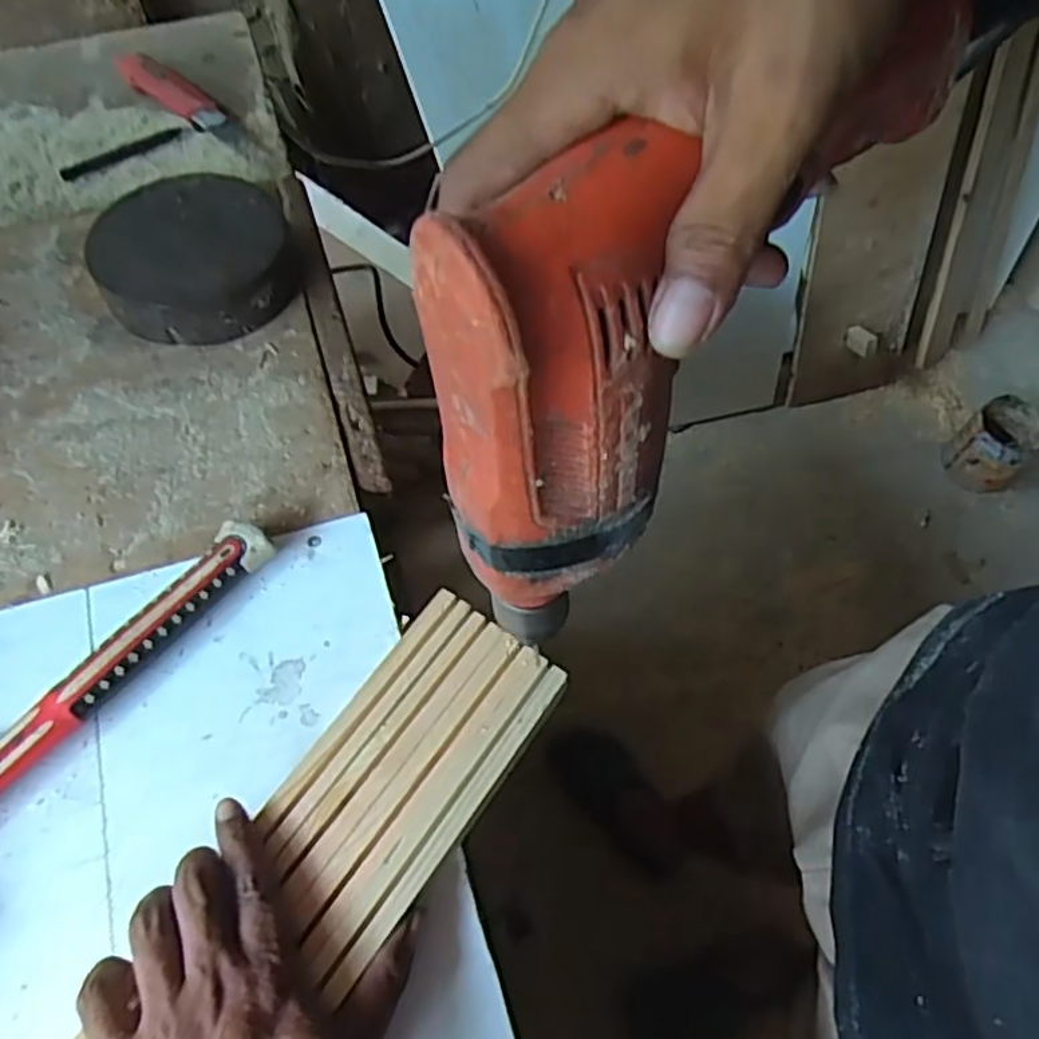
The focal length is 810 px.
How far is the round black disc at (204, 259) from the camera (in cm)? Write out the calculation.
Opposite edges: (84, 259), (298, 259)
Real span ≈ 15.2 cm
Span in pixels = 298 − 84 = 214 px
Depth = focal length × real span / span in pixels = 810 × 15.2 / 214 = 57.5 cm
